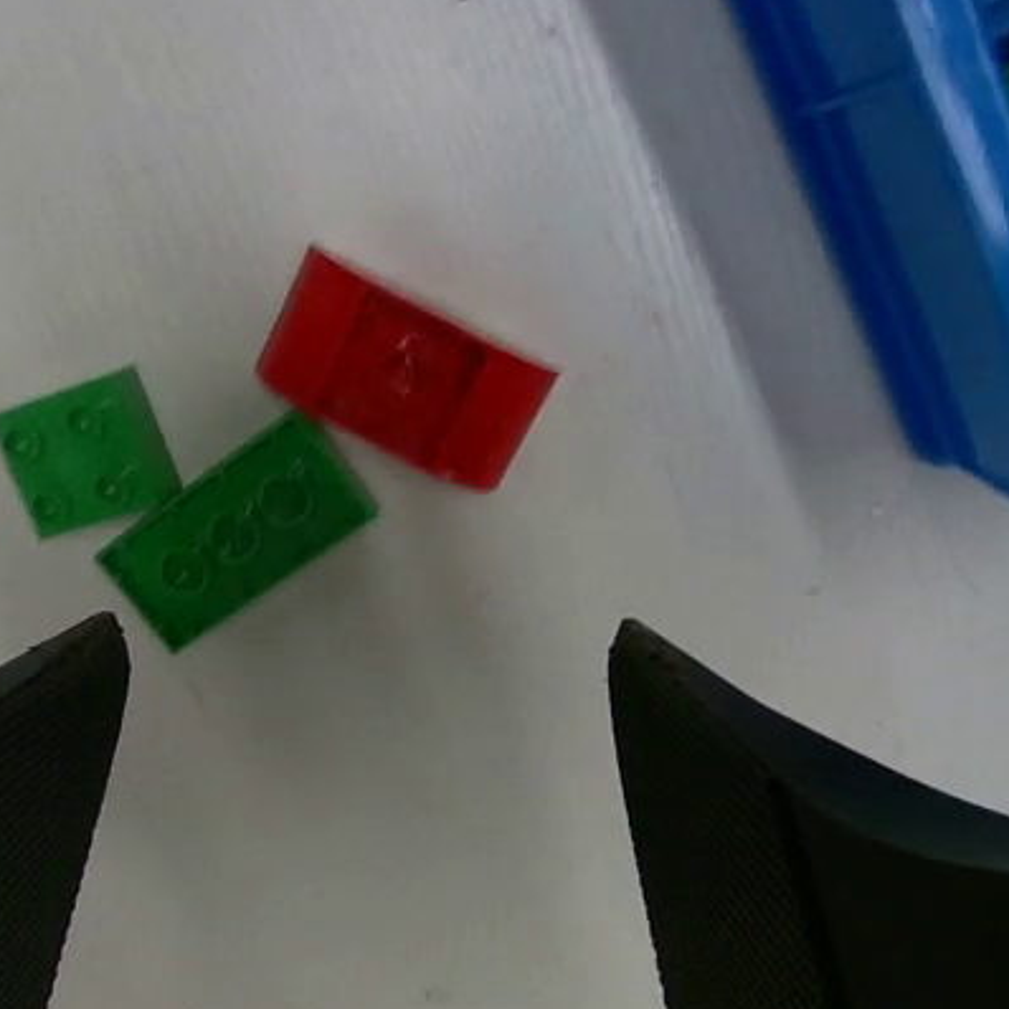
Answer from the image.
How wide is the green brick near (285, 495) from the gripper's point of view? Reply in plain English.
=> The breadth of the green brick near (285, 495) is about 1.2 inches.
depth of the green brick near (285, 495)
Reply in plain English.
=> In camera coordinates, the green brick near (285, 495) has a depth of 9.3 inches.
